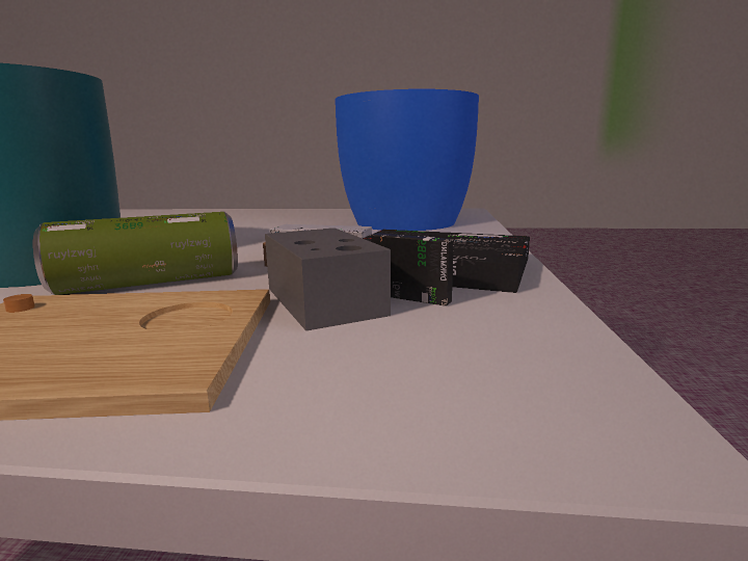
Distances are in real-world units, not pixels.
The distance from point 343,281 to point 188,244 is 0.151 m.
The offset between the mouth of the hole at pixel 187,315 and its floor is 0.003 m.
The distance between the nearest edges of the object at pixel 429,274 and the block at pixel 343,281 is 0.008 m.
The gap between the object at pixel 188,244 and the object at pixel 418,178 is 0.224 m.
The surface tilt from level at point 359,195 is 75°.
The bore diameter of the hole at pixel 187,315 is 0.050 m.
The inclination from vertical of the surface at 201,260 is 15°.
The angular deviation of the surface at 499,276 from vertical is 0°.
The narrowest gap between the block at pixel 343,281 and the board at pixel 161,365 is 0.006 m.
